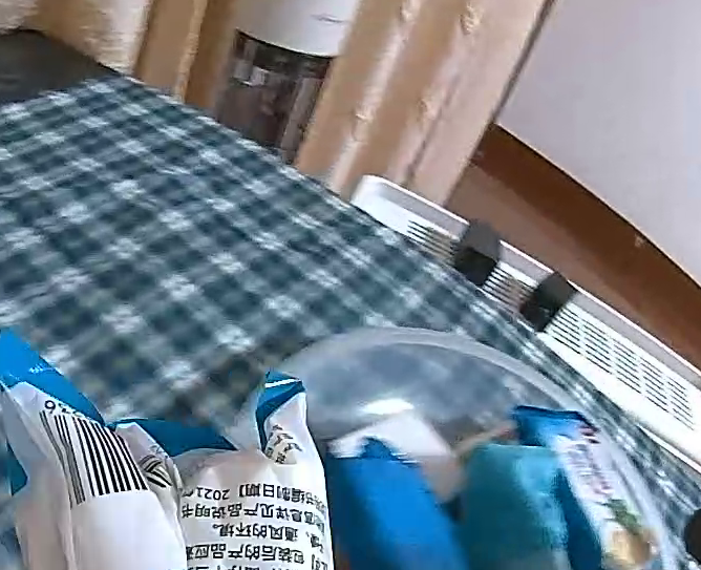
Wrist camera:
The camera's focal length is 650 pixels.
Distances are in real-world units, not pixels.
the point at (x=88, y=7) ↔ the point at (x=661, y=91) distance: 231.6 centimeters
the point at (x=661, y=91) range from camera: 221.9 centimeters
the point at (x=361, y=385) distance from lens: 28.6 centimeters
depth to the point at (x=88, y=7): 47.0 centimeters
measured depth of the point at (x=671, y=292): 251.1 centimeters
distance from camera to the point at (x=204, y=14): 57.4 centimeters
the point at (x=517, y=228) rearward offset from the point at (x=580, y=431): 209.9 centimeters
the point at (x=204, y=14) to the point at (x=580, y=431) straight line: 49.7 centimeters
